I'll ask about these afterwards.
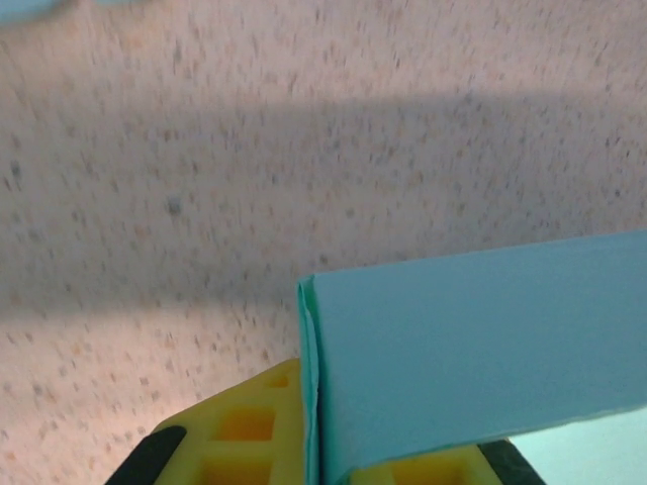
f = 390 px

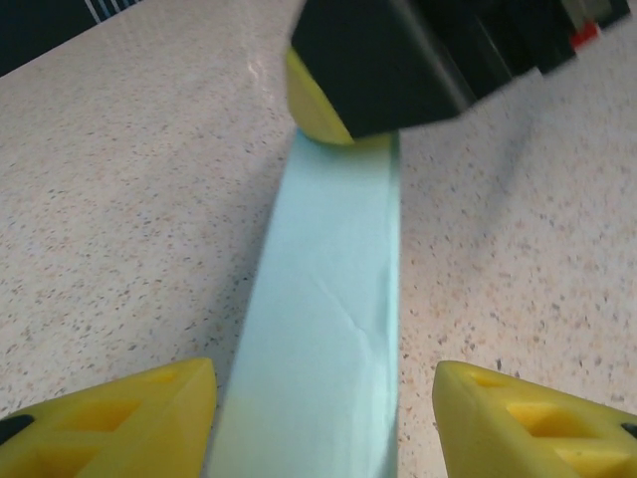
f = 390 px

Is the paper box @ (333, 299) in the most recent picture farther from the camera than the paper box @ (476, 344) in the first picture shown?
yes

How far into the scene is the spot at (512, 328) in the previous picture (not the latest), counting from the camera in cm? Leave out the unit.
7.2

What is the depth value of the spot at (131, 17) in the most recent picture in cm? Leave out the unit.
54.6

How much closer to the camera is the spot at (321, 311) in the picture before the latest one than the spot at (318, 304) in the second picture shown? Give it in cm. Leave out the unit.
2.5

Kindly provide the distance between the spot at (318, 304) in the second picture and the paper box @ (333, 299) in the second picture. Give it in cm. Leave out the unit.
0.5

